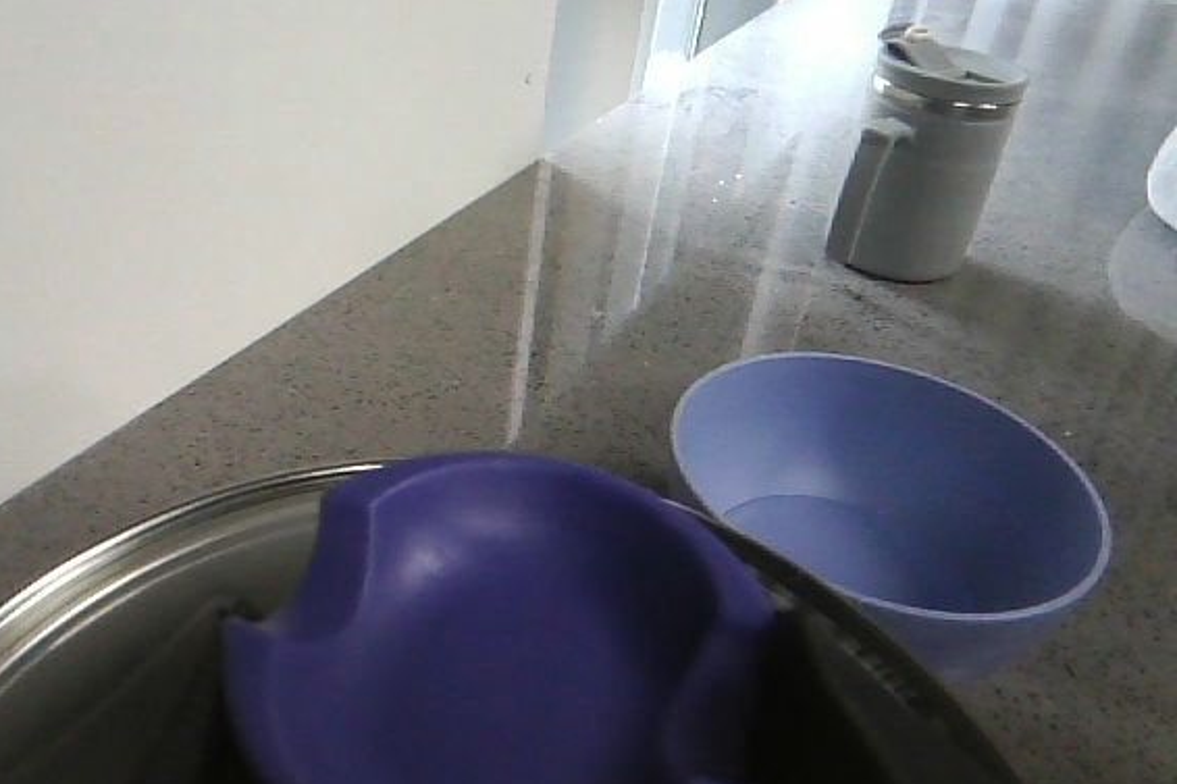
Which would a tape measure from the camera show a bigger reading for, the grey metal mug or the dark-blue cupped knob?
the grey metal mug
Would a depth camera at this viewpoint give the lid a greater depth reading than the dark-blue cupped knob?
yes
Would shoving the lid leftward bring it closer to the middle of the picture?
yes
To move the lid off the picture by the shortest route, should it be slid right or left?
right
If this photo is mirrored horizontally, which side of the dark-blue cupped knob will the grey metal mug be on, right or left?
left
